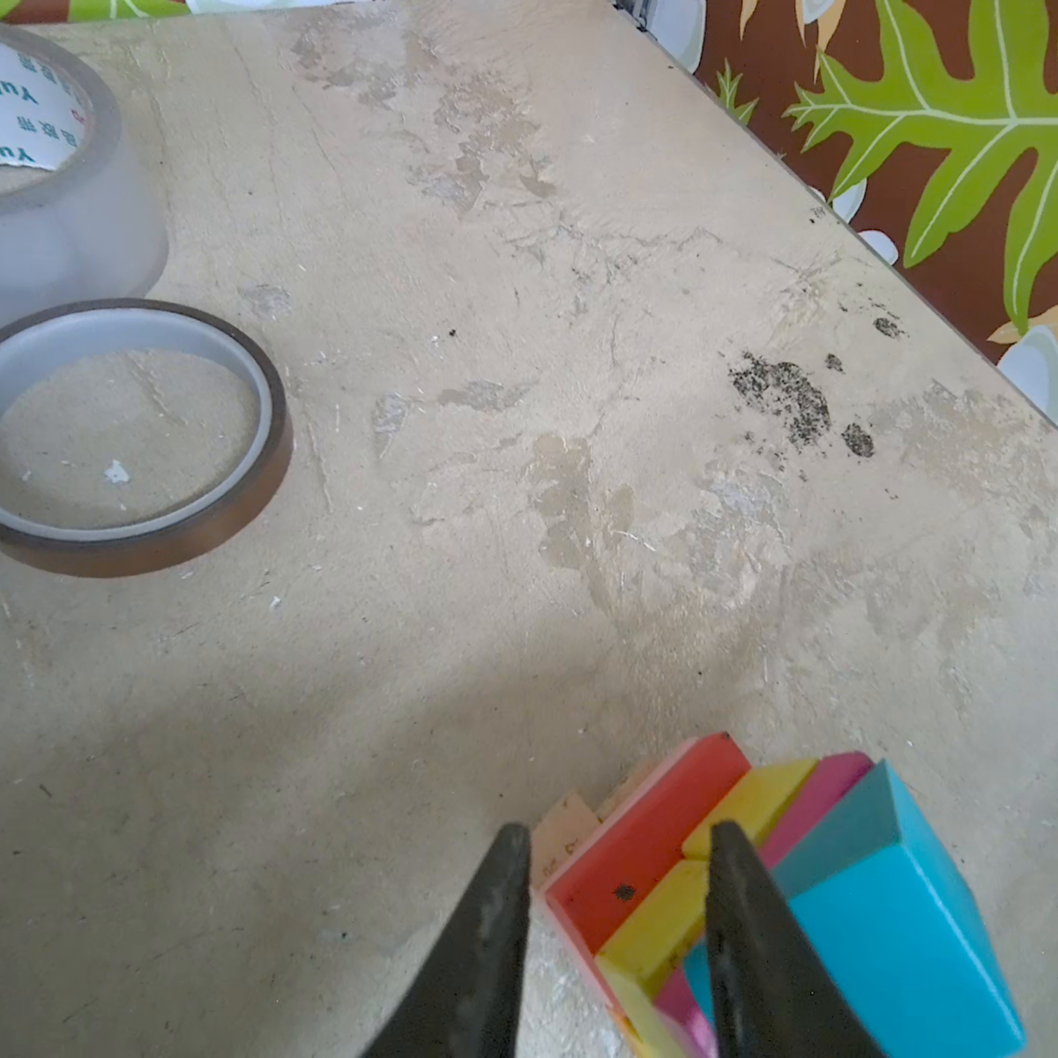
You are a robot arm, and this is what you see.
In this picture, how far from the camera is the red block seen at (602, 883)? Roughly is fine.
Around 14 centimeters
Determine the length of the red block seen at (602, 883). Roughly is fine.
Around 6 centimeters
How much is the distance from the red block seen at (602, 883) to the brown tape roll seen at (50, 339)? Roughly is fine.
Around 23 centimeters
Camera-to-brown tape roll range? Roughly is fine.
Around 20 centimeters
